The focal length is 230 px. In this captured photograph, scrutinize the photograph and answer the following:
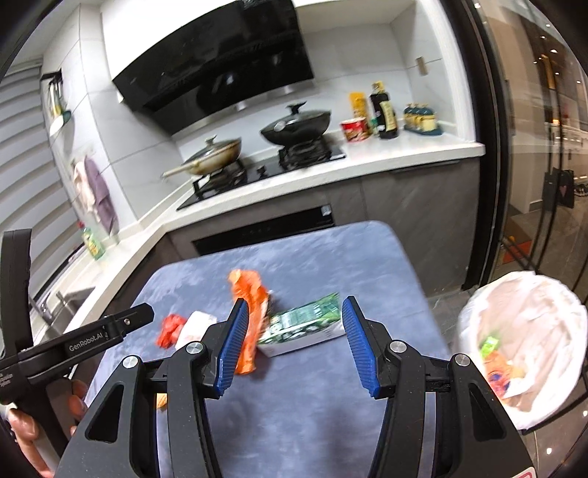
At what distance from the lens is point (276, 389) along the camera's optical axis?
25.0 cm

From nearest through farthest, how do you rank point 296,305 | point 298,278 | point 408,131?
point 296,305, point 298,278, point 408,131

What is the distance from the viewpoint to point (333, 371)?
0.826 ft

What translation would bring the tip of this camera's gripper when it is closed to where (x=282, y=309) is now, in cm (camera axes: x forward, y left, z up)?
(23.7, 2.2, -6.5)

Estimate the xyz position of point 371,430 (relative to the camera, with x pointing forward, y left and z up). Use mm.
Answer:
(175, -82, -195)

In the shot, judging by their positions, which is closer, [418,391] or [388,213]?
[418,391]

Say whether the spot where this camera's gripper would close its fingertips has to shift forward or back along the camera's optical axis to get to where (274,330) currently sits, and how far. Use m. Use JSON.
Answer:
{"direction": "forward", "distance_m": 0.144}

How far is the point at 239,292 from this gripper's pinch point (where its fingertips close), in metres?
0.16

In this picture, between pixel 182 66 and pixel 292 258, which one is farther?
pixel 182 66

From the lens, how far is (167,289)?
517mm

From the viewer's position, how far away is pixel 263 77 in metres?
0.89

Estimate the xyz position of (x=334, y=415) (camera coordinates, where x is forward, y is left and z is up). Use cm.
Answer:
(20.4, -4.4, -18.9)

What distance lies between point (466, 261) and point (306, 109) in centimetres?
112.7

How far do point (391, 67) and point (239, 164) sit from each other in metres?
1.01

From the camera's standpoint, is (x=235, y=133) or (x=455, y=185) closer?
(x=455, y=185)

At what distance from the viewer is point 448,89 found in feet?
1.94

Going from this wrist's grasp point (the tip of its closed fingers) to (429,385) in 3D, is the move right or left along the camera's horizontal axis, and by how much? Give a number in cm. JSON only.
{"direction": "right", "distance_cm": 4.9}

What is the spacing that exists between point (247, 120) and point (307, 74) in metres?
0.42

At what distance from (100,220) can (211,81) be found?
878mm

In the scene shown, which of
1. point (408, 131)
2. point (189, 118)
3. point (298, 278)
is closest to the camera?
point (298, 278)

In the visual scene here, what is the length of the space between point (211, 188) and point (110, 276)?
0.59m

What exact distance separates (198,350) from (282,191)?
2.307 feet

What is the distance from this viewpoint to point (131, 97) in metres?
0.72

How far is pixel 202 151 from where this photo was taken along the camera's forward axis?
92.1cm

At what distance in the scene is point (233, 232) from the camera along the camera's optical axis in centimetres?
85.7

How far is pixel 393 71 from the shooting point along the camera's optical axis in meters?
0.89

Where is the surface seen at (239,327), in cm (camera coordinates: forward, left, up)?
(9.9, 2.6, -3.7)
